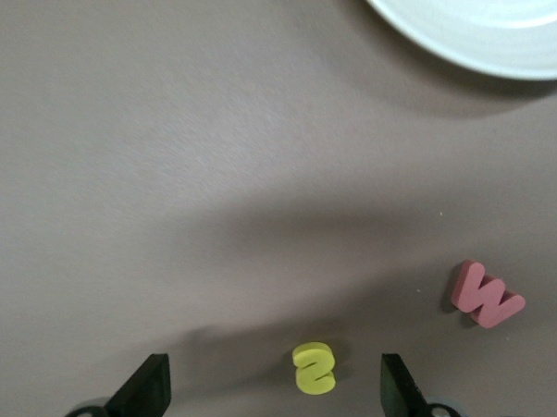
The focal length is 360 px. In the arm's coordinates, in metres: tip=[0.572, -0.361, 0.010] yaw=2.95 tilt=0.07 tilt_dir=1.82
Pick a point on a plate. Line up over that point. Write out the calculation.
Plate: pixel (513, 39)
Where the gripper would land: (277, 342)
Offset right in the image ~ 0.108 m
Offset up in the image ~ 0.143 m
Image right, in the arm's axes = (cos(yaw), sin(yaw)) = (cos(2.95), sin(2.95)) = (-0.982, 0.190)
Image up, in the arm's axes = (-sin(yaw), cos(yaw)) = (-0.190, -0.982)
Move = offset right * image right + offset up * image up = 0.108 * (-0.982, 0.190) + 0.143 * (-0.190, -0.982) = (-0.133, -0.120) m
Goal = tip + move = (0.572, -0.361) + (-0.133, -0.120) = (0.439, -0.481) m
Length of the move = sqrt((-0.133)**2 + (-0.120)**2) = 0.179 m
Lined up to begin with (within 0.02 m)? 0.179 >= 0.02, so no
